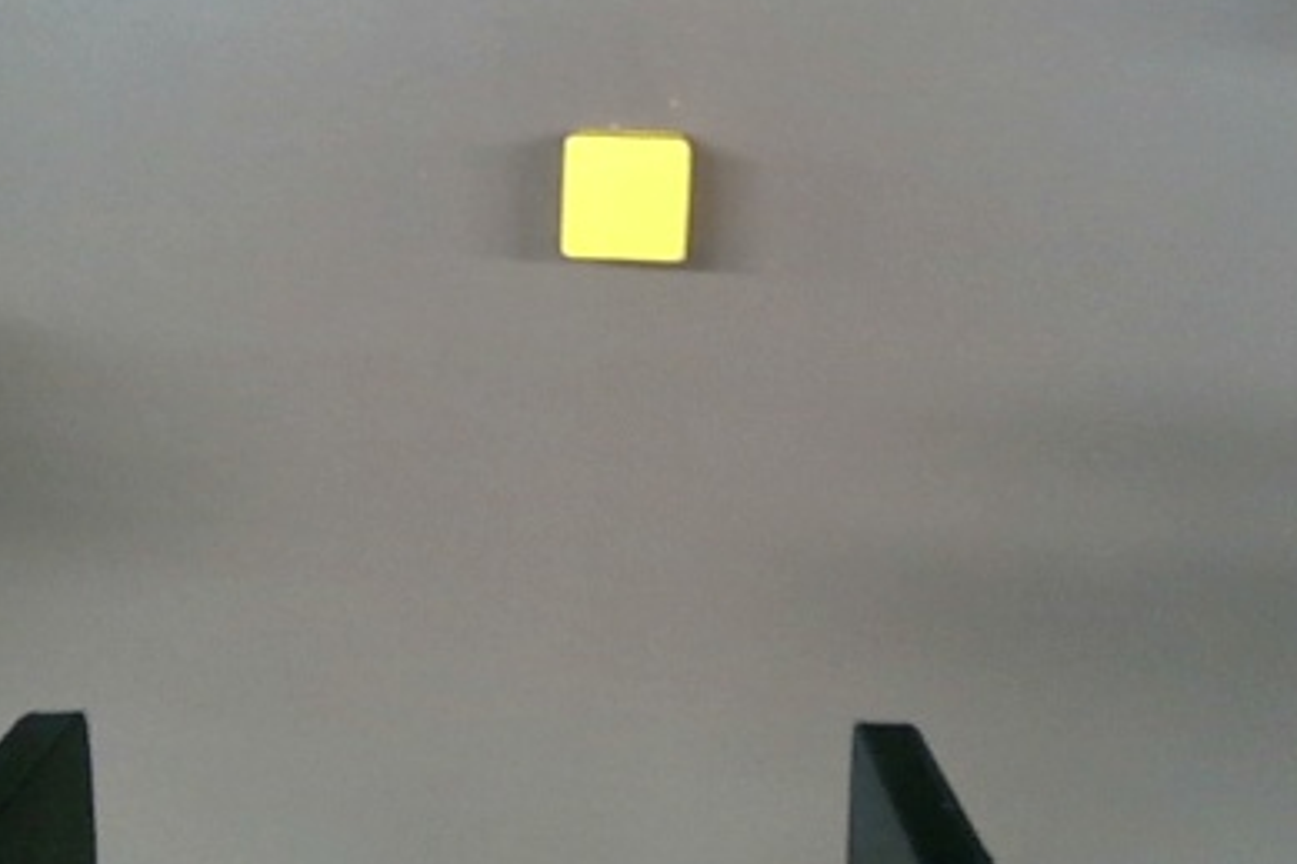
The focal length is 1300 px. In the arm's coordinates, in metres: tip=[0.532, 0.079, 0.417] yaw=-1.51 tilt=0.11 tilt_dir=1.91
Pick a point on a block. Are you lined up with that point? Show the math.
Block: pixel (625, 195)
Where the gripper would land: (632, 281)
Offset right in the image ~ 0.000 m
Offset up in the image ~ 0.042 m
Image right, in the arm's axes = (cos(yaw), sin(yaw)) = (cos(-1.51), sin(-1.51)) = (0.061, -0.998)
Image up, in the arm's axes = (-sin(yaw), cos(yaw)) = (0.998, 0.061)
Move = offset right * image right + offset up * image up = 0.000 * (0.061, -0.998) + 0.042 * (0.998, 0.061) = (0.042, 0.003) m
Target = tip + move = (0.532, 0.079) + (0.042, 0.003) = (0.574, 0.082) m
Length of the move = sqrt(0.042**2 + 0.003**2) = 0.042 m
Lined up (within 0.02 m)? 0.042 >= 0.02, so no
